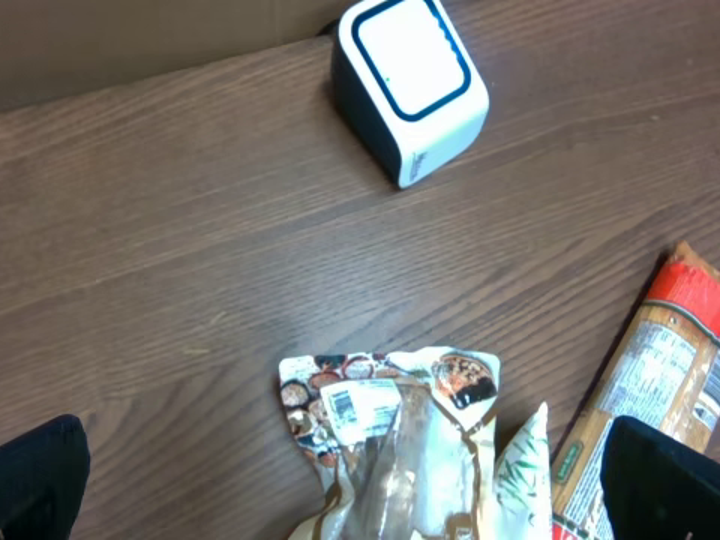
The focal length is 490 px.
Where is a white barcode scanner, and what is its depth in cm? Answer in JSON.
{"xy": [407, 83], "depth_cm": 35.0}
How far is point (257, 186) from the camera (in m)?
0.396
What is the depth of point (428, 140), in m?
0.355
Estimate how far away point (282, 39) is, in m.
0.431
